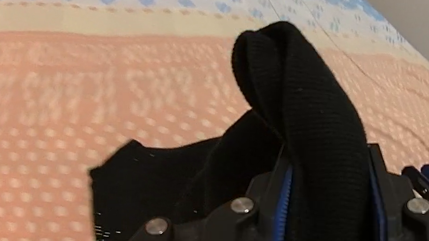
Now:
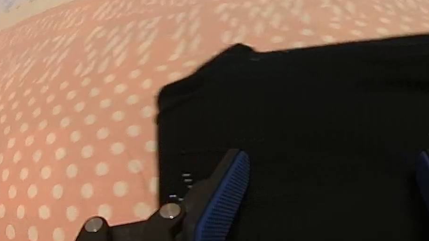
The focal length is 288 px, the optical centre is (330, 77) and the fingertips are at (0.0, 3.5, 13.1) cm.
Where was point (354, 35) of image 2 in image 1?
[225, 122]
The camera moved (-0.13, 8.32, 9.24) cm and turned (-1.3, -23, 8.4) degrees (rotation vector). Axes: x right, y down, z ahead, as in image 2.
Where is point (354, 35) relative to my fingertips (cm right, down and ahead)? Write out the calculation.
Same point in image 1: (225, 122)
Lens distortion: small
With the camera's turn undone = (225, 122) rotated by (1.3, 23, -8.4) degrees = (351, 119)
Disparity in y = 119 - 35 = 84 px
Pixels from centre = 119 - 77 = 42 px
Depth = (focal length · move down - pixels from centre · move ahead) / disparity = (288 · 8.32 - 42 · 9.24) / 84 = (2396.16 - 388.08) / 84 = 2008.08 / 84 = 23.9 cm
Right of the camera = (x - centre x) · depth / focal length = (354 - 330) · 23.9 / 288 = 2.0 cm
Down from the camera = (y - centre y) · depth / focal length = (35 - 77) · 23.9 / 288 = -3.5 cm
From the fingertips = (right, down, depth) - fingertips = (2.0, -3.5, 23.9) - (0.0, 3.5, 13.1) = (2.0, -7.0, 10.8) cm
If I closed now, would that point be between the fingertips? no
